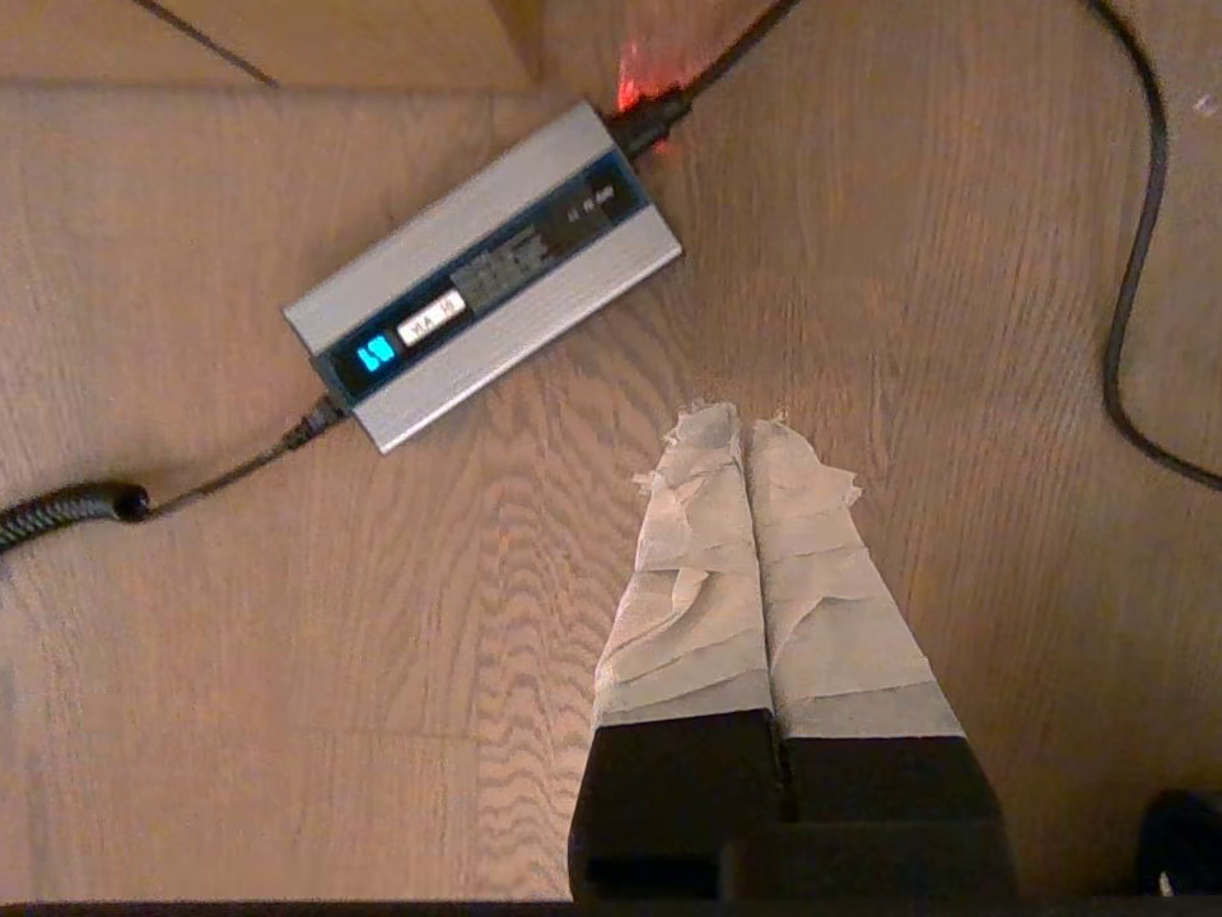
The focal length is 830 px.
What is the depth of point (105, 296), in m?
0.541
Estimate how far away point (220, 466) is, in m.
0.558
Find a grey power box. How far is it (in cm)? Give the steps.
Position in the image: (542, 240)
Opposite edges: (325, 384), (634, 175)
Size in pixels = sqrt((634 - 325)^2 + (384 - 175)^2) = 373 px
Physical size ≈ 22.0 cm
Depth = focal length * physical size / size in pixels = 830 * 22.0 / 373 = 49.0 cm
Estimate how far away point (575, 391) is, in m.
0.548
